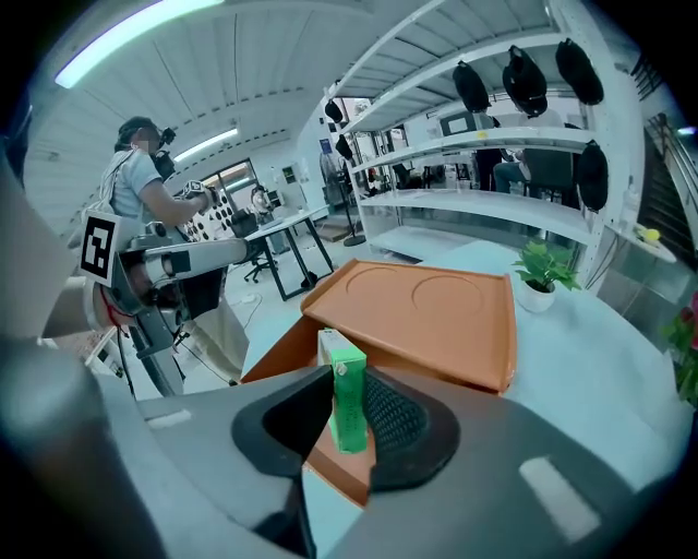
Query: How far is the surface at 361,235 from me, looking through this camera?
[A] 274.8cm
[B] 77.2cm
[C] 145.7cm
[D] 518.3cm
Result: [A]
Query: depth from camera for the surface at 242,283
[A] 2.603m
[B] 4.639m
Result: [A]
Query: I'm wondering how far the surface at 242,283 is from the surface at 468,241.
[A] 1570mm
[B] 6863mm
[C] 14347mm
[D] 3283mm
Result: [D]
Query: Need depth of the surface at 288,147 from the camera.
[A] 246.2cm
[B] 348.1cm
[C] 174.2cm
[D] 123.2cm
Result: [B]
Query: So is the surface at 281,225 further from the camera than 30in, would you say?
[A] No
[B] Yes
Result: [B]
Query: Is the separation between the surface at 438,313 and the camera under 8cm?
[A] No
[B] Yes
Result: [A]
